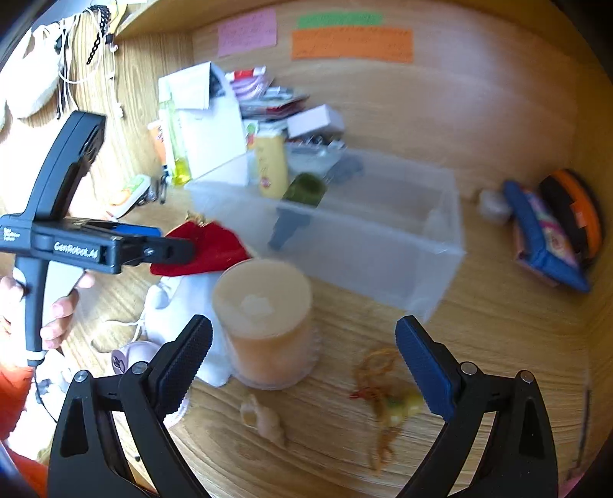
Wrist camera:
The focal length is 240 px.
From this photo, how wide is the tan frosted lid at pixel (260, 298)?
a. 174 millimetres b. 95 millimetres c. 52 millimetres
c.
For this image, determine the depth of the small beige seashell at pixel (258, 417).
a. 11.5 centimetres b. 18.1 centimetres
a.
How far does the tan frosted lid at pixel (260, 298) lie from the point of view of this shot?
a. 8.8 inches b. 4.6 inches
b.
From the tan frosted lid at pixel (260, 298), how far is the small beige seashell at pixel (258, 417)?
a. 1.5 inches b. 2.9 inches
b.
